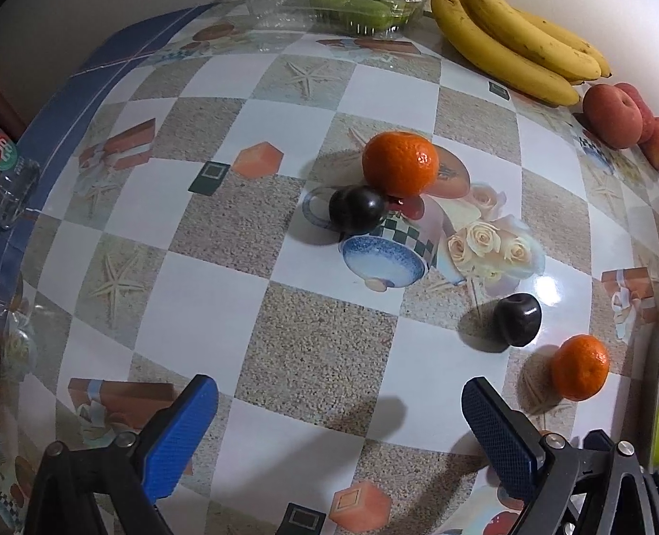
how much farther is the dark plum at 357,210 compared to point 136,478
Round it. Tell me briefly. The dark plum at 357,210 is more remote from the camera than point 136,478 by 0.09 metres.
What's farther from the viewpoint: point 561,337 or point 579,349? Tell me briefly. For point 561,337 versus point 579,349, the deeper object is point 561,337.
Depth reading at point 233,527? Round it. Tell me briefly. From the viewpoint of this photo, point 233,527 is 0.10 metres away.
